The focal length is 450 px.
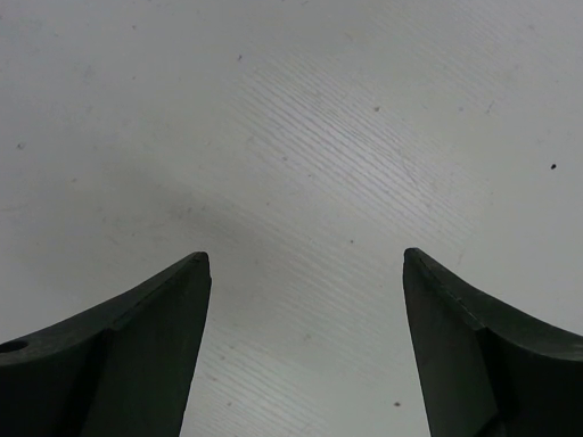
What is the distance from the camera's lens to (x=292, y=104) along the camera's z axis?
267mm

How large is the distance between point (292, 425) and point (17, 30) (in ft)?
0.92

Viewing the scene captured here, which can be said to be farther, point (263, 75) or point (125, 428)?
point (263, 75)

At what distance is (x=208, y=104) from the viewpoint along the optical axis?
26.2cm

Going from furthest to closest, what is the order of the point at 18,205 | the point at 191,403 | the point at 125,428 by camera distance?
the point at 191,403, the point at 18,205, the point at 125,428

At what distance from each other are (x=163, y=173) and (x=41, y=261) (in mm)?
84

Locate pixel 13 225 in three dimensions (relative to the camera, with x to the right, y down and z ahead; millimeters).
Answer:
(-155, 4, 260)

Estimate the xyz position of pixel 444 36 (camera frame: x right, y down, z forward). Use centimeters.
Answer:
(9.6, -11.4, 27.1)

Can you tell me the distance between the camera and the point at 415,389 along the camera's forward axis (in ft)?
0.97

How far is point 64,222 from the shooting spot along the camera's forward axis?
0.862 feet

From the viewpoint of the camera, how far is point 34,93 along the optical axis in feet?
0.83

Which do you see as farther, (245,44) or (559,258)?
(559,258)

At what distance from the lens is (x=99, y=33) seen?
9.93 inches

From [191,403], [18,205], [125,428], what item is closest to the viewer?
[125,428]

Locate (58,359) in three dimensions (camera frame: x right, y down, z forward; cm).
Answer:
(-3.4, 2.1, 7.0)

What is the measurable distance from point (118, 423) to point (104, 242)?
0.643 feet

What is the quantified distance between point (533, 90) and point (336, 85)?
132 mm

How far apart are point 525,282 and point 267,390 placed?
0.18m

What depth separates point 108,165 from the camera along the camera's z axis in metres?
0.26

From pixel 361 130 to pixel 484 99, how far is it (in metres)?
0.08

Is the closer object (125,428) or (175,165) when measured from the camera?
(125,428)

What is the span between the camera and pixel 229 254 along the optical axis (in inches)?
10.78

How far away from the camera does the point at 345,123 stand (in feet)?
0.89
